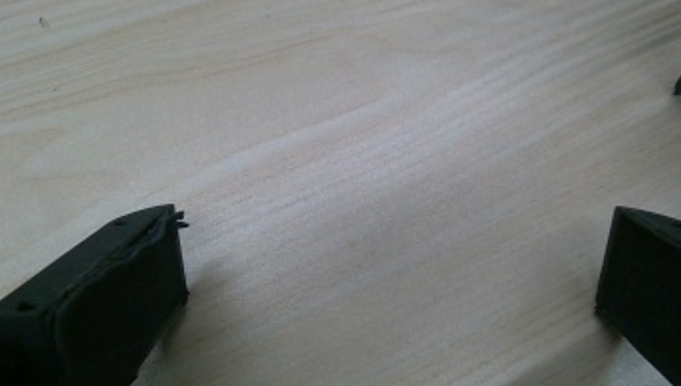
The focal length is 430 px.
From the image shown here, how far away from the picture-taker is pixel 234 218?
0.110m

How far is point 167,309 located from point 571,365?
0.086m

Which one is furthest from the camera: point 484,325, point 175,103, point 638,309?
point 175,103

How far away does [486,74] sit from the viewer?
128mm

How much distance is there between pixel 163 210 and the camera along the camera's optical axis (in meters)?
0.083

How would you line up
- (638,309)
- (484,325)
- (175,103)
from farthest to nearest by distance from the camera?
(175,103), (484,325), (638,309)

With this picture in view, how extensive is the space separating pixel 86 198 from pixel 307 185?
5.8 cm

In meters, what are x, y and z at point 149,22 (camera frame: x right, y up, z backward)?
(-0.061, 0.055, -0.141)

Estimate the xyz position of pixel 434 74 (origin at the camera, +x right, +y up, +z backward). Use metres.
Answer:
(0.028, 0.036, -0.129)

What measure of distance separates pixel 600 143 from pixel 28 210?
0.154 m

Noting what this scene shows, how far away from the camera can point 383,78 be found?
5.05 inches

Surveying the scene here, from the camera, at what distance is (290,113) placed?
0.405 ft

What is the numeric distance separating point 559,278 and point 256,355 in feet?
0.240

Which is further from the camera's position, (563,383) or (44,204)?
(44,204)

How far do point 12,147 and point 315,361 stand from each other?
0.102m

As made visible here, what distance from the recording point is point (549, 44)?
13.3 cm

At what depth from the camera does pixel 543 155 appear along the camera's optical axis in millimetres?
116

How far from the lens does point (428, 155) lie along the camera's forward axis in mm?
116

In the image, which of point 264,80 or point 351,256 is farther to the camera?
point 264,80

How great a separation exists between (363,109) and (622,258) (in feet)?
0.244

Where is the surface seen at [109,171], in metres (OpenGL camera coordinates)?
(-0.062, 0.006, -0.117)

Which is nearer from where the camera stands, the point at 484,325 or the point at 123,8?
the point at 484,325

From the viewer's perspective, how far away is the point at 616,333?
9.6 centimetres
